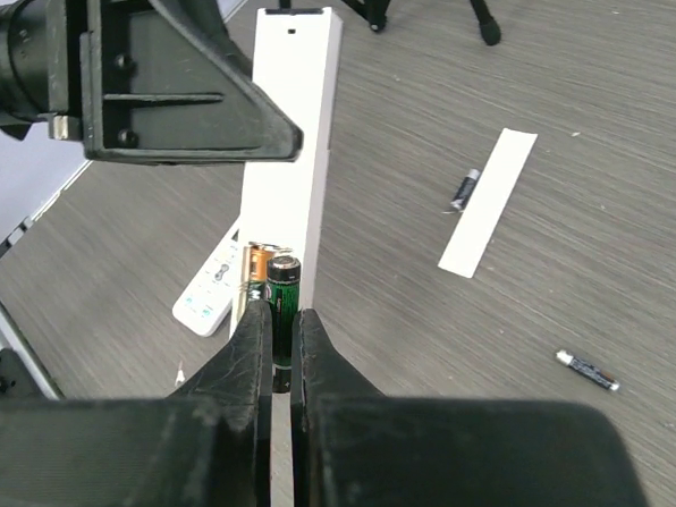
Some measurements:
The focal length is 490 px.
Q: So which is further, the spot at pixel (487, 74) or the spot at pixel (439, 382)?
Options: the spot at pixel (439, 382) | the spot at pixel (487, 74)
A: the spot at pixel (487, 74)
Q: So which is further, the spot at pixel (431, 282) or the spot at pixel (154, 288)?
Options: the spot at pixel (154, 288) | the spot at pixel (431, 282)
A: the spot at pixel (154, 288)
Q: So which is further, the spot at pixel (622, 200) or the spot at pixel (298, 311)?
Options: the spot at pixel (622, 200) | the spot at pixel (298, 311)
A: the spot at pixel (622, 200)
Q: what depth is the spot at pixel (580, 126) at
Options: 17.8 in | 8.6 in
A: 17.8 in
